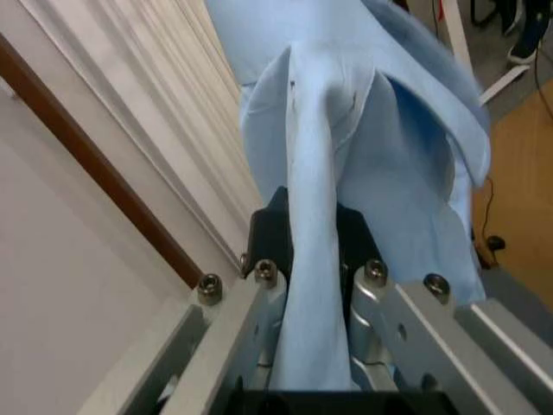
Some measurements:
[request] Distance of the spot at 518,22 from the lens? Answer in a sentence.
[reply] That's 1.67 metres.
